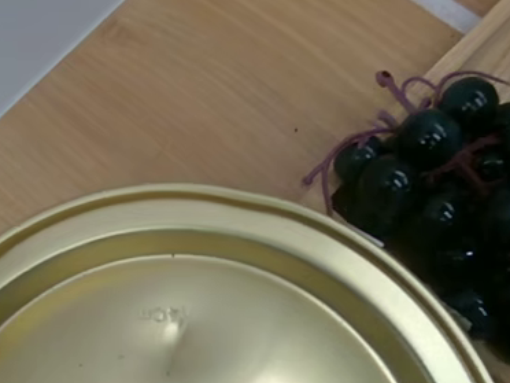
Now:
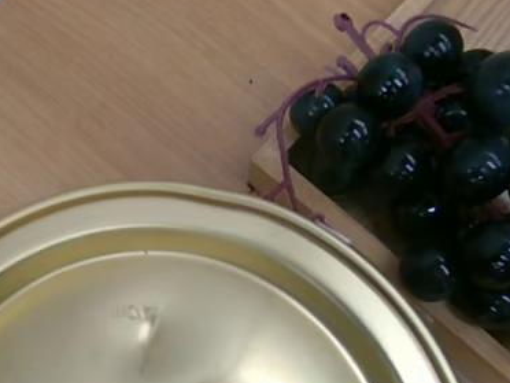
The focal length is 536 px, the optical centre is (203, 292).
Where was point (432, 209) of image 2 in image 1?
[470, 253]
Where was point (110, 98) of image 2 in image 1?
[165, 145]
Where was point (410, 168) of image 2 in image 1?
[449, 215]
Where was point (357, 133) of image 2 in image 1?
[397, 183]
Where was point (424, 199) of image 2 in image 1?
[462, 244]
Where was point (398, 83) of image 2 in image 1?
[436, 136]
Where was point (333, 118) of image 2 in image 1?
[375, 168]
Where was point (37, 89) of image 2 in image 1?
[98, 137]
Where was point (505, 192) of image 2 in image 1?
out of view
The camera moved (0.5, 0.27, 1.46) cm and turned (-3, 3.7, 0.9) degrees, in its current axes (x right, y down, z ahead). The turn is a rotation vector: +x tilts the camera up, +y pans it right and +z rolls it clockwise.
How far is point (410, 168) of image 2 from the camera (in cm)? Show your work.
In image 1: (449, 215)
Lens distortion: small
Without the rotation = (449, 215) rotated by (3, -3.7, -0.9) degrees = (409, 185)
Disparity in y = 185 - 168 = 17 px
Pixels from centre = 185 - 292 = -107 px
Depth = (focal length * move down - pixels from centre * move ahead) / disparity = (536 * 0.27 - (-107) * 1.46) / 17 = (144.72 - (-156.22)) / 17 = 300.94 / 17 = 17.7 cm
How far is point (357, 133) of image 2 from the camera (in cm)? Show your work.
In image 1: (397, 183)
Lens distortion: small
Without the rotation = (397, 183) rotated by (3, -3.7, -0.9) degrees = (359, 153)
Disparity in y = 153 - 133 = 20 px
Pixels from centre = 153 - 292 = -139 px
Depth = (focal length * move down - pixels from centre * move ahead) / disparity = (536 * 0.27 - (-139) * 1.46) / 20 = (144.72 - (-202.94)) / 20 = 347.66 / 20 = 17.4 cm
